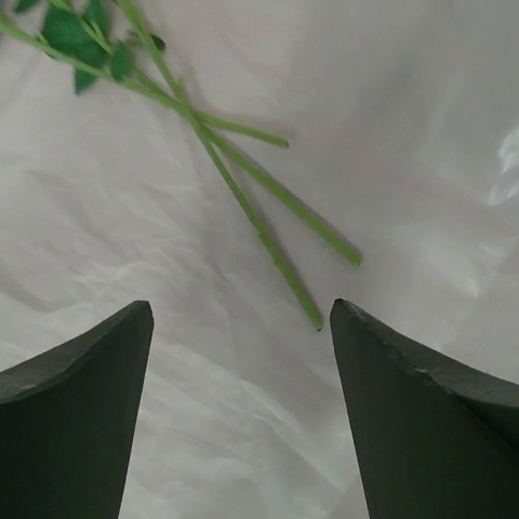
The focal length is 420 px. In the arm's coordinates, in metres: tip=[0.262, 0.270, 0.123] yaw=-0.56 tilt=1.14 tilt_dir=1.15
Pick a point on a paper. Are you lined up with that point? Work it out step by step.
Paper: at (50, 208)
Going straight down, the gripper lands at: (293, 330)
Offset right in the image ≈ -0.173 m
Offset up in the image ≈ 0.089 m
Image right, in the arm's axes = (cos(yaw), sin(yaw)) = (cos(-0.56), sin(-0.56)) = (0.847, -0.531)
Image up, in the arm's axes = (-sin(yaw), cos(yaw)) = (0.531, 0.847)
Move = offset right × image right + offset up × image up = -0.173 × (0.847, -0.531) + 0.089 × (0.531, 0.847) = (-0.099, 0.167) m
New position = tip + move = (0.262, 0.270) + (-0.099, 0.167) = (0.163, 0.437) m
Distance to move = √((-0.099)² + 0.167²) = 0.194 m
Lined up (within 0.02 m)? 0.194 ≥ 0.02, so no
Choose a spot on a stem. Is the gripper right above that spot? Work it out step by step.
Stem: at (136, 16)
Going straight down, the gripper lands at: (293, 330)
Offset right in the image ≈ -0.103 m
Offset up in the image ≈ 0.223 m
Image right, in the arm's axes = (cos(yaw), sin(yaw)) = (cos(-0.56), sin(-0.56)) = (0.847, -0.531)
Image up, in the arm's axes = (-sin(yaw), cos(yaw)) = (0.531, 0.847)
Move = offset right × image right + offset up × image up = -0.103 × (0.847, -0.531) + 0.223 × (0.531, 0.847) = (0.031, 0.244) m
New position = tip + move = (0.262, 0.270) + (0.031, 0.244) = (0.293, 0.514) m
Distance to move = √(0.031² + 0.244²) = 0.246 m
Lined up (within 0.02 m)? 0.246 ≥ 0.02, so no
